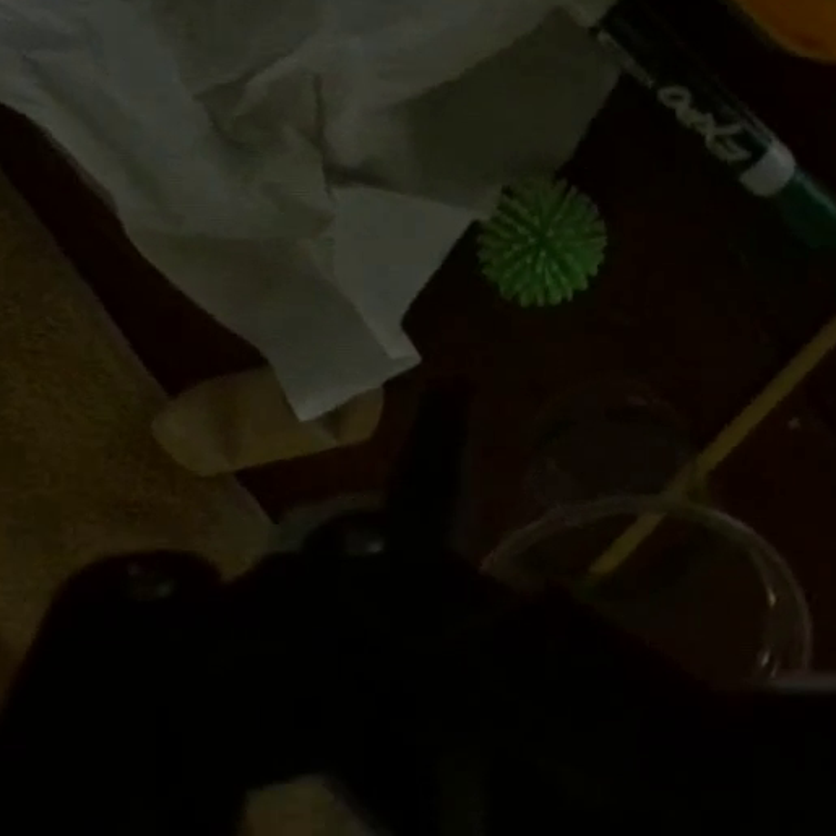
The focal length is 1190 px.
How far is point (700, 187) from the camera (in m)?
0.37
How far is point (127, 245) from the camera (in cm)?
37.1
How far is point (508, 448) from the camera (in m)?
0.41
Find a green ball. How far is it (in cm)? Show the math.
Pixel: (546, 232)
Edge pixels: (508, 297), (577, 191)
Apparent span = sqrt((577 - 508)**2 + (297 - 191)**2) = 126 px
True span ~ 3.8 cm
Distance from the camera = focal length * true span / apparent span = 1190 * 3.8 / 126 = 35.9 cm
